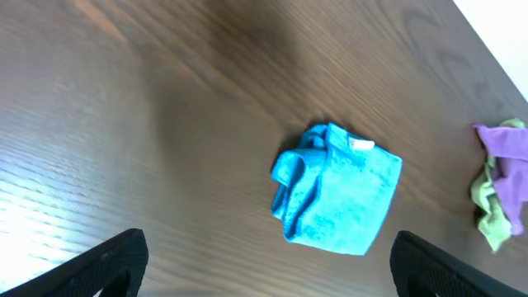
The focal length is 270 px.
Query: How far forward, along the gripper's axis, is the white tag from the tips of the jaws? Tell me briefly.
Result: Roughly 20.8 cm ahead of the tips.
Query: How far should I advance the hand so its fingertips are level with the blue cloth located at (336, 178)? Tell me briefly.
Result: That'd be 16.9 cm.
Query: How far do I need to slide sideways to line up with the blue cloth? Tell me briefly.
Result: That's 7.4 cm to the right.
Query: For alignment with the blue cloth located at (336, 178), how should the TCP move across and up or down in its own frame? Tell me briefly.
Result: Shift 7.4 cm to the right and 8.0 cm down.
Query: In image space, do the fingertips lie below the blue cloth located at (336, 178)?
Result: Yes.
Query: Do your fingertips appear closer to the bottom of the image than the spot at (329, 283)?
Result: No.
